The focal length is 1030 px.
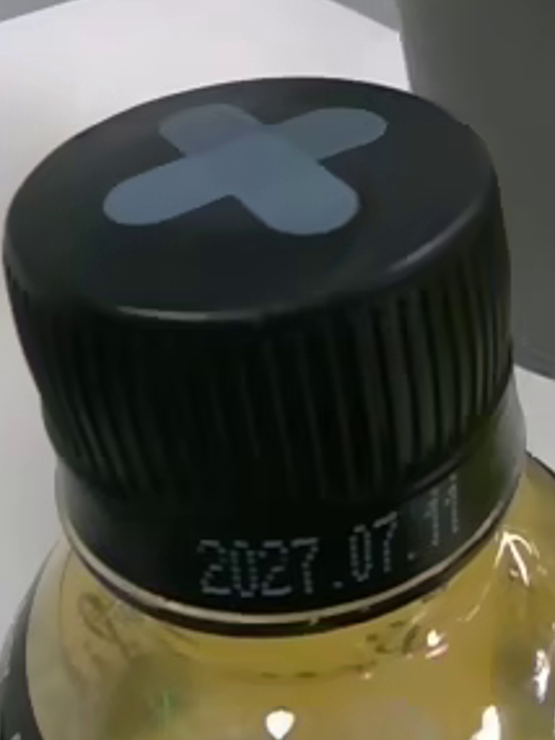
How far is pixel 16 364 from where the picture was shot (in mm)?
461

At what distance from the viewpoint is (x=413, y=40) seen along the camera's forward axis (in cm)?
35.1

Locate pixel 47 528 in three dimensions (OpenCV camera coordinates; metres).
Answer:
(-0.083, 0.057, 0.382)

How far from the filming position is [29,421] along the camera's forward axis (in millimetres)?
429

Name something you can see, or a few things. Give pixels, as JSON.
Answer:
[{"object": "plastic bottle", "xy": [320, 707]}]

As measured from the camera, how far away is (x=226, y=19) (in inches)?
29.42

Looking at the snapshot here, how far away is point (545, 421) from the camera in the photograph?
383 mm

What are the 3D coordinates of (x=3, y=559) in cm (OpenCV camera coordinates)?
(-9.6, 6.6, 37.2)

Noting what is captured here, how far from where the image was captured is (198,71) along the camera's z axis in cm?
67.8

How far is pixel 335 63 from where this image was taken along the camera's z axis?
0.662 m

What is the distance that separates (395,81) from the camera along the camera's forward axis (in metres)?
0.629
